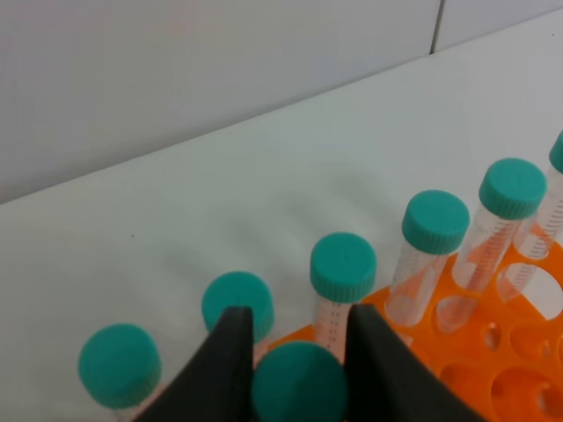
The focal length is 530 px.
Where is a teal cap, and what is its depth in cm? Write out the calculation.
Pixel: (300, 386)
Edges: (252, 381), (346, 381)
Span in the image = 346 - 252 = 94 px
Real span ~ 1.8 cm
Depth = focal length * real span / span in the image = 530 * 1.8 / 94 = 10.1 cm
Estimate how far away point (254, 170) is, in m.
0.40
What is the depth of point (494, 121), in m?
0.46
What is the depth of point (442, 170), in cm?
40.9
